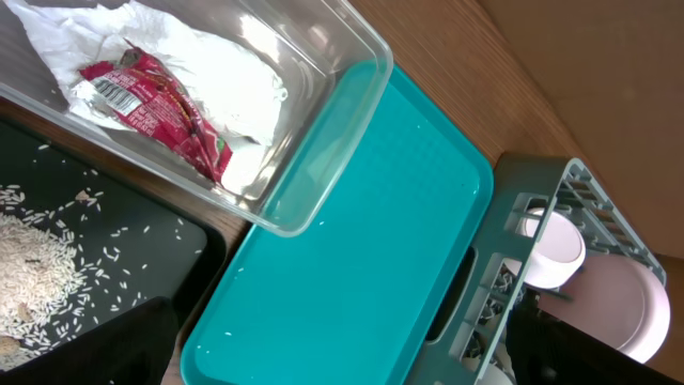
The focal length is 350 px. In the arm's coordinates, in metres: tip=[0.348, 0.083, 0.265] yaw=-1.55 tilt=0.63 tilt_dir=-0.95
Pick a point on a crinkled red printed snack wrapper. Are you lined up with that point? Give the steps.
Crinkled red printed snack wrapper: pixel (143, 94)
Spot straight below the gripper: (194, 198)
Offset right in the picture ≈ -0.039 m
Offset up in the picture ≈ 0.086 m
Picture right, in the arm's axes = (cos(yaw), sin(yaw)) = (cos(-1.55), sin(-1.55)) = (0.021, -1.000)
Picture up, in the arm's axes = (-sin(yaw), cos(yaw)) = (1.000, 0.021)
Move = offset right × picture right + offset up × picture up = -0.039 × (0.021, -1.000) + 0.086 × (1.000, 0.021) = (0.085, 0.041) m
Goal = tip + move = (0.348, 0.083) + (0.085, 0.041) = (0.433, 0.124) m
Length of the move = √(0.085² + 0.041²) = 0.094 m
Lined up (within 0.02 m)? 0.094 ≥ 0.02, so no
